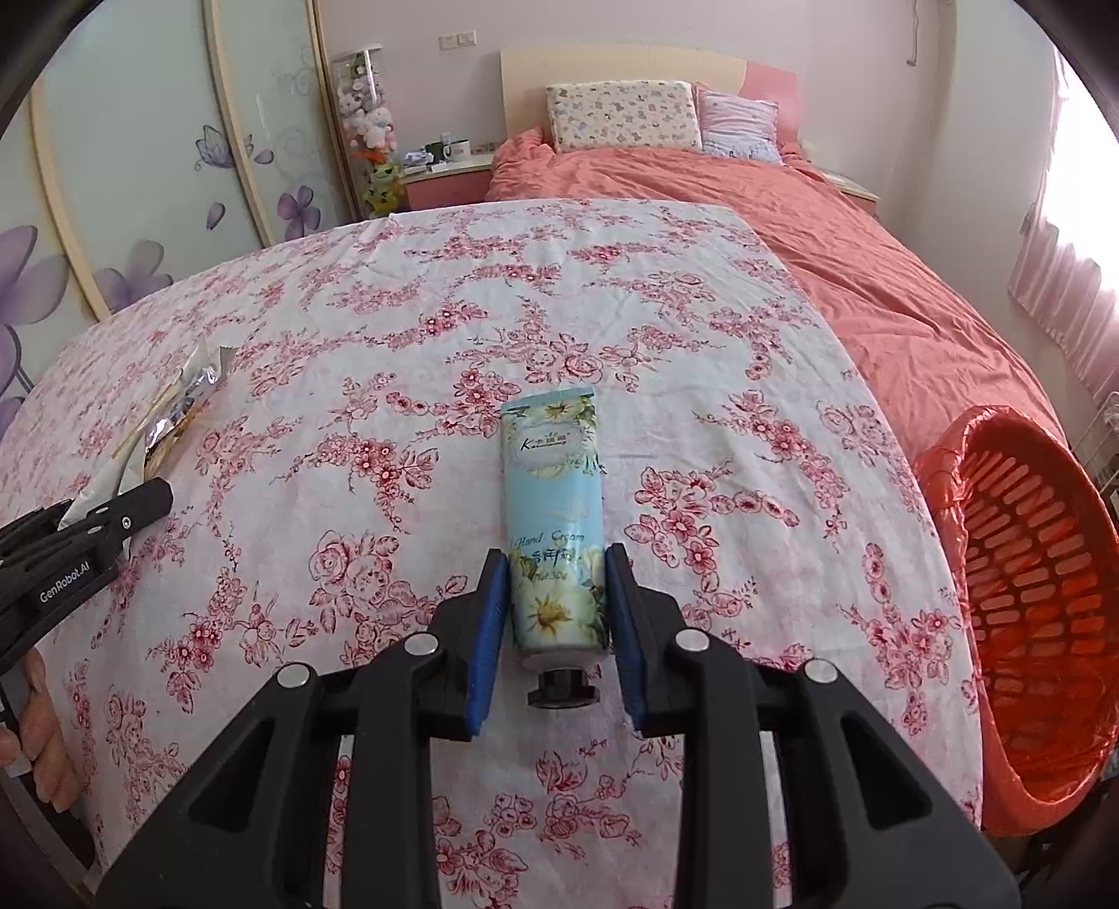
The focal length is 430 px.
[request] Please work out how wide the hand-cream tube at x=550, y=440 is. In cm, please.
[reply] 2.6 cm
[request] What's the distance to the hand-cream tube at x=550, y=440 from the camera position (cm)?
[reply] 14.0 cm
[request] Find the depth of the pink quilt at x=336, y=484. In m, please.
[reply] 0.155 m
